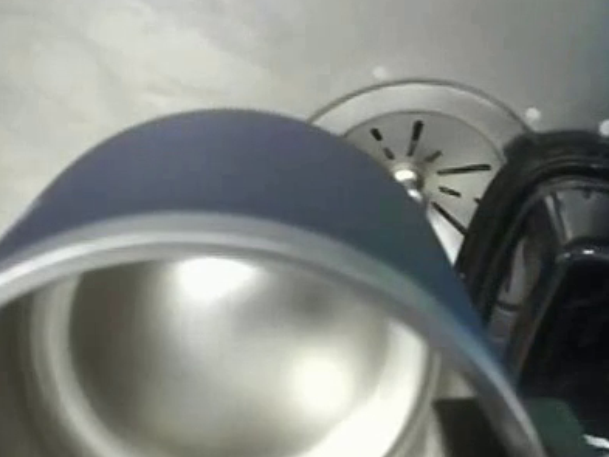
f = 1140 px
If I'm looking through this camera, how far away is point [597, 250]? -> about 16.8 inches
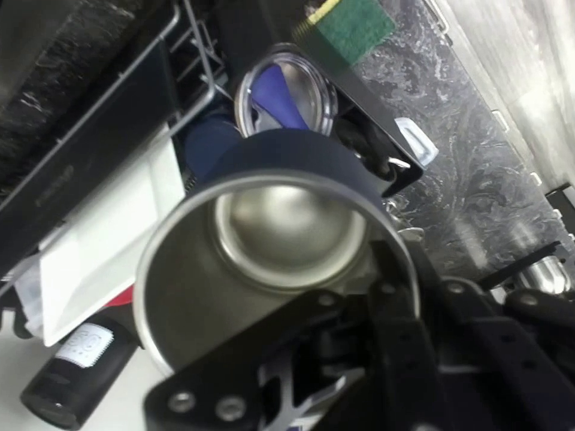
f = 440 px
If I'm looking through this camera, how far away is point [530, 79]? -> about 83.4 inches
